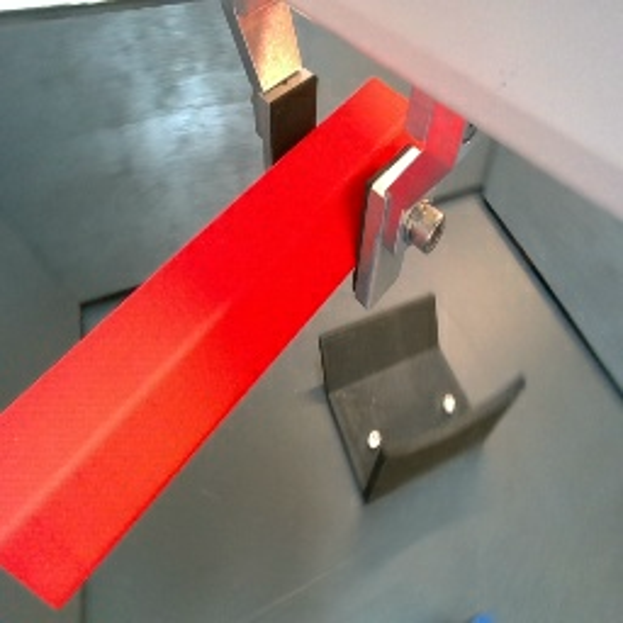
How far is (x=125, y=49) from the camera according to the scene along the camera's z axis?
1.193ft

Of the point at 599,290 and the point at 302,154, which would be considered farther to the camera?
the point at 599,290

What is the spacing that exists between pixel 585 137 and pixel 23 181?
424 millimetres

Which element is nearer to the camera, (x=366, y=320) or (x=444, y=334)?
(x=366, y=320)

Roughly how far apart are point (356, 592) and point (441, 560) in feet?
0.224

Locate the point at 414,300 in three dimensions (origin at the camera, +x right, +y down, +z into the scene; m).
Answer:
(0.104, -0.009, 0.357)

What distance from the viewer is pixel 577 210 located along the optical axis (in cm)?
41.7

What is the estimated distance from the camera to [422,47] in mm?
71

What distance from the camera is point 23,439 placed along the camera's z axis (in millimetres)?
90

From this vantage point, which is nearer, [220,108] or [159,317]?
[159,317]

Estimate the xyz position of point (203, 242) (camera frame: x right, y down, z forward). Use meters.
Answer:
(-0.031, -0.016, 0.115)

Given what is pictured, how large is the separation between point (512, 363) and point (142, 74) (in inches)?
16.62

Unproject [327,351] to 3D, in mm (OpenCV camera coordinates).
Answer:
(20, 25, 334)

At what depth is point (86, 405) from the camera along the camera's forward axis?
3.66 inches

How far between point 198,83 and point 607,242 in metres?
0.440

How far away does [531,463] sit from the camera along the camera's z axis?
327mm

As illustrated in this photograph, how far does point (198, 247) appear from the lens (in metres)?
0.114

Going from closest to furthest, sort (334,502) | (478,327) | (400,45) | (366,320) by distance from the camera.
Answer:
(400,45) < (334,502) < (366,320) < (478,327)

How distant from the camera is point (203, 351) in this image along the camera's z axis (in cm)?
10.2

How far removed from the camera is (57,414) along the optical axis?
92 mm

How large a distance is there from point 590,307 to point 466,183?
0.182 meters

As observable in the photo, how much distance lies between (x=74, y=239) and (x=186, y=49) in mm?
179

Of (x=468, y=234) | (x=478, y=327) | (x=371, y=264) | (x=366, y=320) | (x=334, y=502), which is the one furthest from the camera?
(x=468, y=234)
